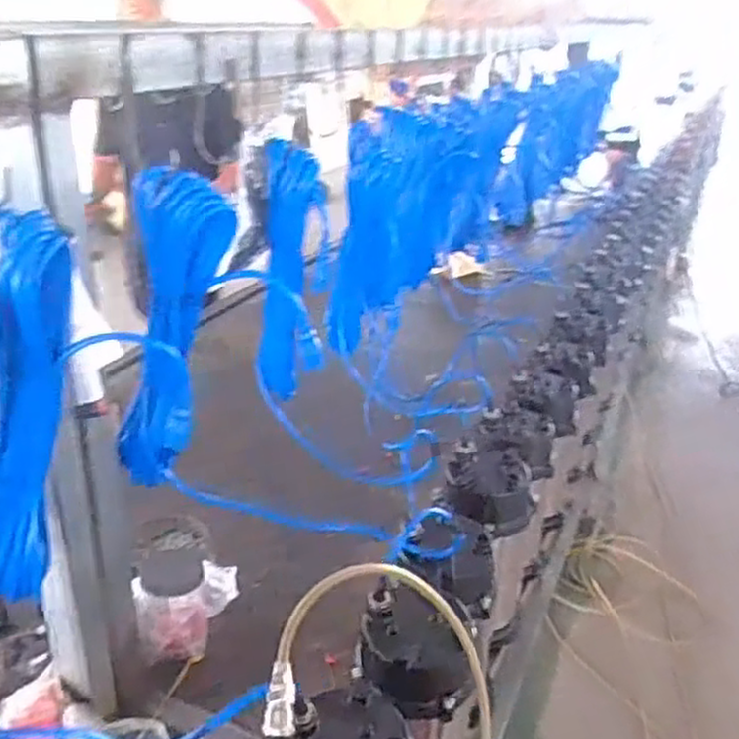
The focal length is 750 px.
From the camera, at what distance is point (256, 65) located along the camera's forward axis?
89.4 centimetres

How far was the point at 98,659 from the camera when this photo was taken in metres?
0.866

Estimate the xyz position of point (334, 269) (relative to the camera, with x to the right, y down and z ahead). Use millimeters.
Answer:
(-56, -161, 1205)

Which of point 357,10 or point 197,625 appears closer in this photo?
point 197,625

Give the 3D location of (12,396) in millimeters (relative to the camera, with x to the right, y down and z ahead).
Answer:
(-302, 23, 632)

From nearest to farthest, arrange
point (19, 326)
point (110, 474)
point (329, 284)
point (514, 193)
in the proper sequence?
point (19, 326), point (110, 474), point (329, 284), point (514, 193)

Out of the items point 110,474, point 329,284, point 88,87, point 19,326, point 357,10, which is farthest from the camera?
point 357,10

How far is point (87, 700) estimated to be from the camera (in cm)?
86.8

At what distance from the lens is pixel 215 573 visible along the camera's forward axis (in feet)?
3.421

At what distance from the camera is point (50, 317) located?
61.3 cm

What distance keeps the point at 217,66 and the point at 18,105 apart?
0.908ft

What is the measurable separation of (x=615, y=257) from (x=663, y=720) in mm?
1241

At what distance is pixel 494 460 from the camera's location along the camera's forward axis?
1025 mm

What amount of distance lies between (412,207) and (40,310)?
81.9 cm

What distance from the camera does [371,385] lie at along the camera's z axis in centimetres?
131.1

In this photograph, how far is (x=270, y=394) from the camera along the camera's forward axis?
1.045 m

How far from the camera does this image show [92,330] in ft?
2.307

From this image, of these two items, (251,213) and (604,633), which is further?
(604,633)

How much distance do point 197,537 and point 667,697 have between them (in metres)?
1.484

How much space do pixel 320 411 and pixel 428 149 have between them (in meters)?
0.483

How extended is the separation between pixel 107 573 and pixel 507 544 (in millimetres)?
505

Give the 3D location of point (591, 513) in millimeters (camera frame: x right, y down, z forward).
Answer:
(728, 472, 2458)

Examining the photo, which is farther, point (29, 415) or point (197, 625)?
point (197, 625)
